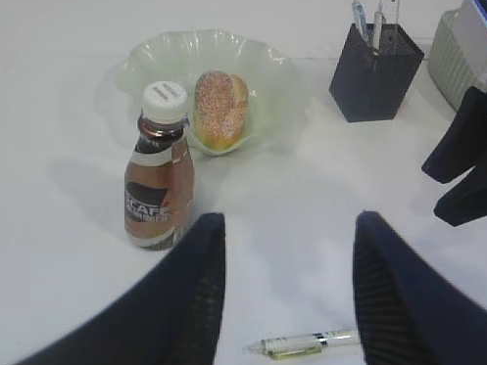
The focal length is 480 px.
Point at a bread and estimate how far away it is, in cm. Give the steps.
Location: (220, 97)
Edge pixels: (220, 71), (220, 149)
Apparent size = 149 - 71 = 78 px
Actual size ≈ 9.1 cm
Depth = focal length × actual size / apparent size = 480 × 9.1 / 78 = 56.0 cm
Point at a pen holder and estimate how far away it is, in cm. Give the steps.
Location: (371, 81)
Edge pixels: (359, 120), (392, 25)
Apparent size = √((392 - 359)² + (120 - 25)²) = 101 px
Actual size ≈ 13.0 cm
Depth = focal length × actual size / apparent size = 480 × 13.0 / 101 = 61.8 cm
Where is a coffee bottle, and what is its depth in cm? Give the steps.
Location: (160, 169)
Edge pixels: (127, 165), (192, 165)
Apparent size = 192 - 127 = 65 px
Actual size ≈ 5.0 cm
Depth = focal length × actual size / apparent size = 480 × 5.0 / 65 = 36.9 cm
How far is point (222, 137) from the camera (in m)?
0.516
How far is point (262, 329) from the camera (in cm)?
40.2
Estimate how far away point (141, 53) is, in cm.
57.5
